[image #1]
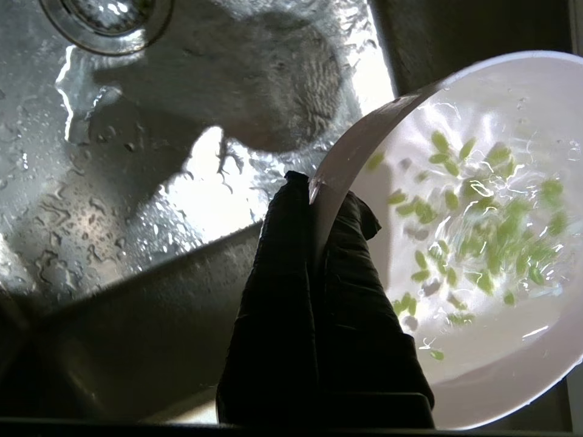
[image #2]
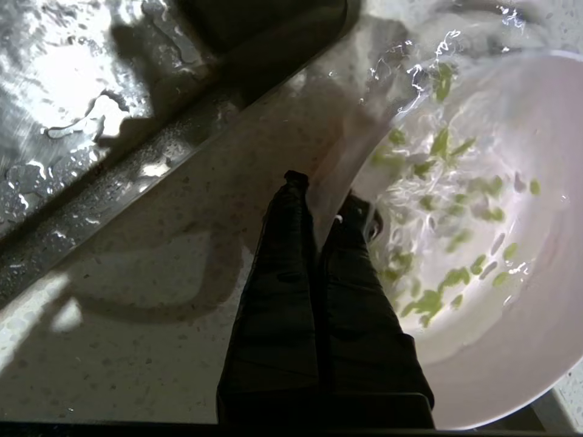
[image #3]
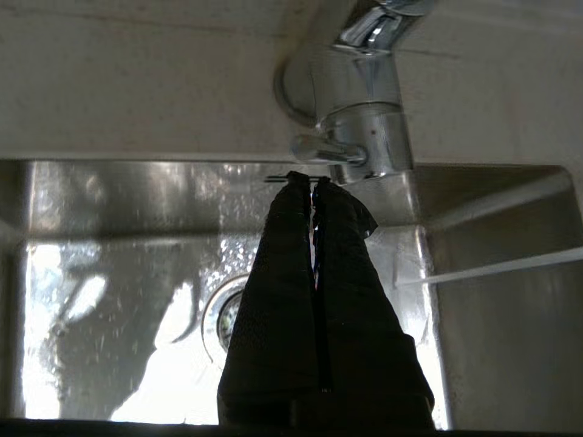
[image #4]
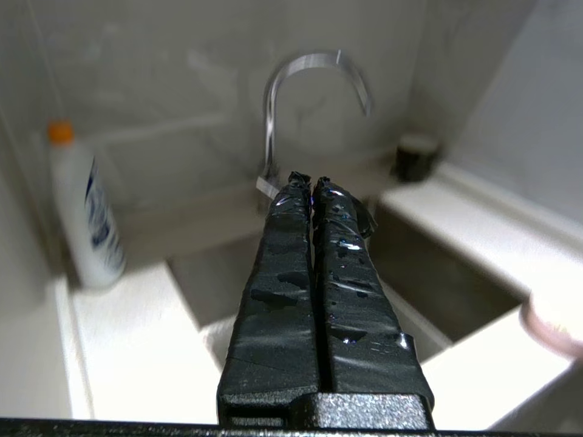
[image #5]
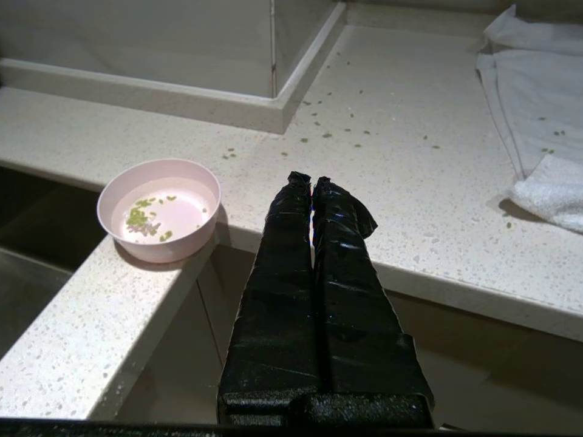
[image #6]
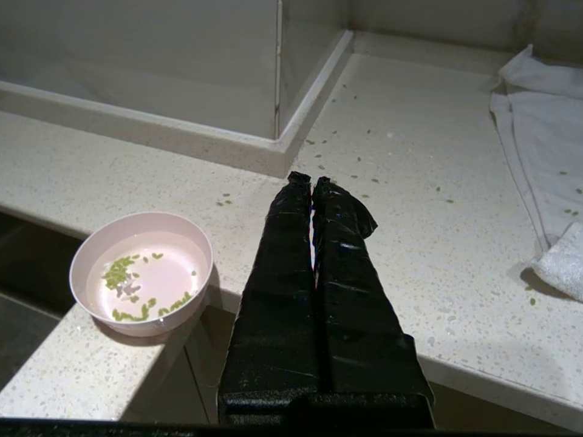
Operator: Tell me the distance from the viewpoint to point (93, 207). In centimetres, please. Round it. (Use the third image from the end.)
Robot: 58 cm.
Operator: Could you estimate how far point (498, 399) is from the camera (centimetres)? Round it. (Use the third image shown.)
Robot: Maybe 43 cm.
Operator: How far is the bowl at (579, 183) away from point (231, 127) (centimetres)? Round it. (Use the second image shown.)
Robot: I'd say 13 cm.
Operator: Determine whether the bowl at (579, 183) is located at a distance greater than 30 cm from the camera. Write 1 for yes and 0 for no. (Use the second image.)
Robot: 0
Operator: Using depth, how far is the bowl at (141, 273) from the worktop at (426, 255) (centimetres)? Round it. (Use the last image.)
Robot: Best guess: 29 cm.
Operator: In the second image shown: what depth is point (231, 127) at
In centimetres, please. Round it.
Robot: Looks like 15 cm.
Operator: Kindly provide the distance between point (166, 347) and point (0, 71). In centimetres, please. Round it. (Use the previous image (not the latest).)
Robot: Roughly 54 cm in a straight line.
